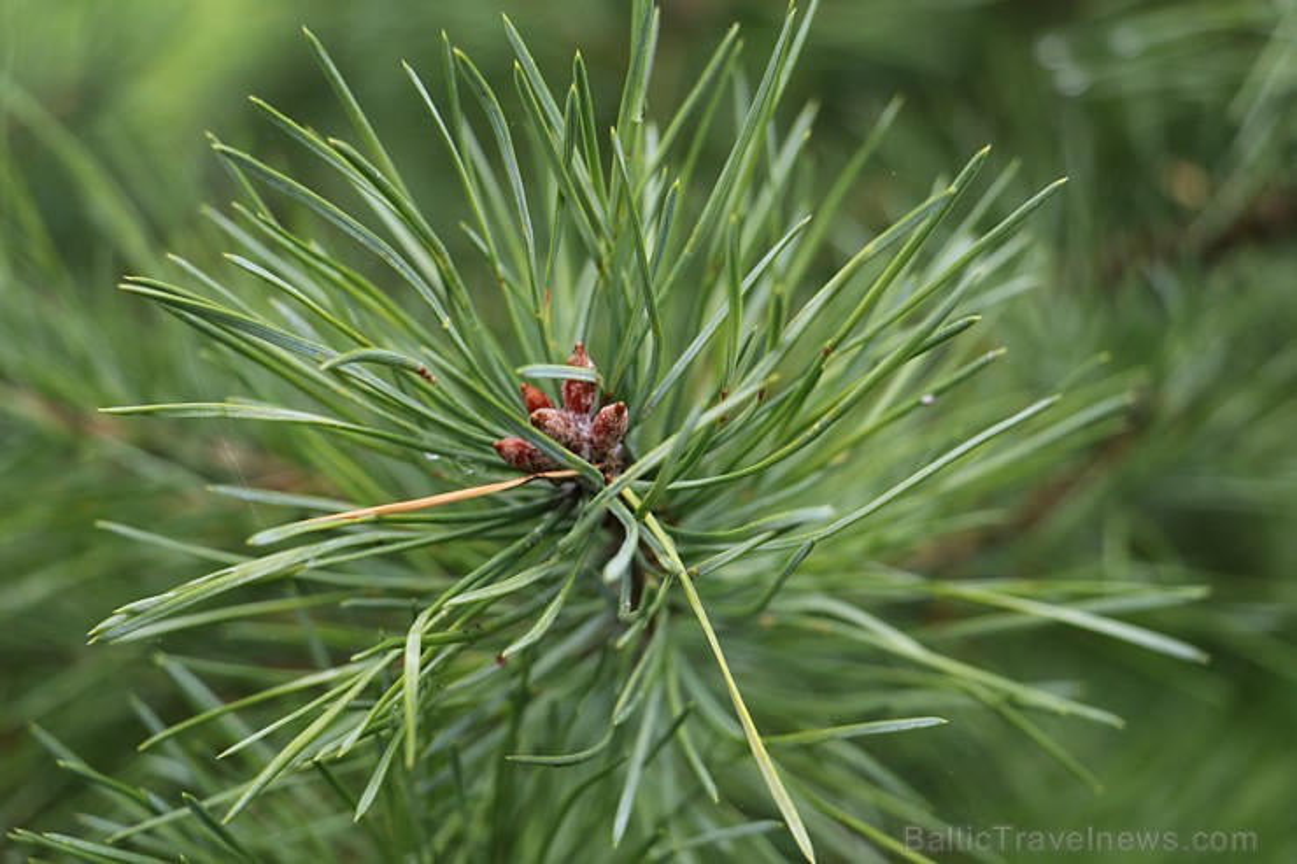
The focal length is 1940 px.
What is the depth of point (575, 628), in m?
0.279
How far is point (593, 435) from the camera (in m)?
0.244
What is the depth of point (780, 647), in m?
0.300
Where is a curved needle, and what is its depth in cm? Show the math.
Pixel: (446, 498)
Edge pixels: (309, 519), (575, 474)
Size in pixels = √((575 − 309)² + (519 − 474)²) = 270 px
Physical size ≈ 3.3 cm
Distance = focal length × physical size / size in pixels = 1940 × 3.3 / 270 = 23.7 cm
